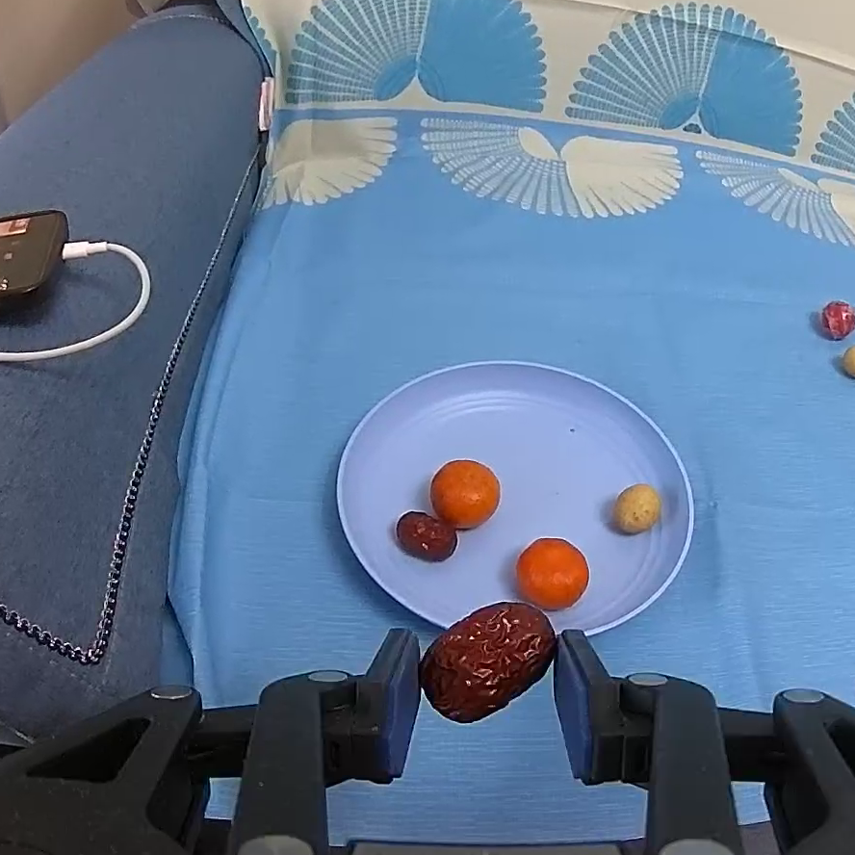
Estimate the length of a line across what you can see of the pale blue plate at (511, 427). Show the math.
True span ≈ 20.3 cm
Edges: (335, 487), (694, 504)
Span in pixels = √((694 − 335)² + (504 − 487)²) = 359 px
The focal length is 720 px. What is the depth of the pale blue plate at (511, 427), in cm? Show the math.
Distance from the camera = focal length × true span / span in pixels = 720 × 20.3 / 359 = 40.7 cm
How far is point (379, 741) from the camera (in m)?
0.10
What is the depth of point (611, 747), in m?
0.10
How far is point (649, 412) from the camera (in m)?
0.47
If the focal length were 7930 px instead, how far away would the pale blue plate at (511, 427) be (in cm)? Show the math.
Distance from the camera = focal length × true span / span in pixels = 7930 × 20.3 / 359 = 448.4 cm
